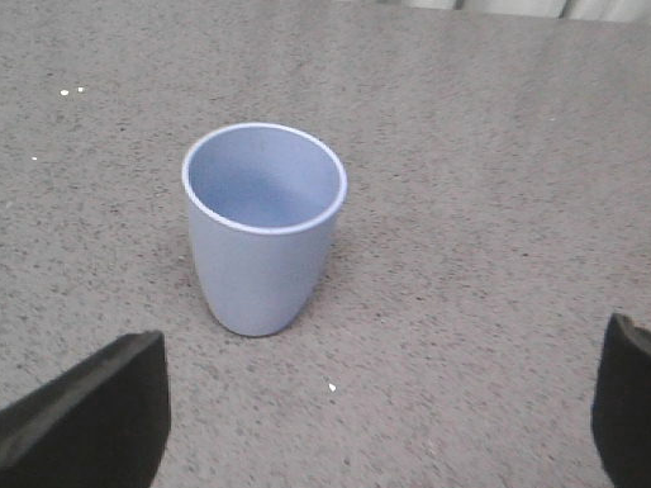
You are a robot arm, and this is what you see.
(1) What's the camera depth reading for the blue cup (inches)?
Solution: 13.7 in
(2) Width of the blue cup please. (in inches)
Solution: 2.6 in
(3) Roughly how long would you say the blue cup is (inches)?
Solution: 4.6 in
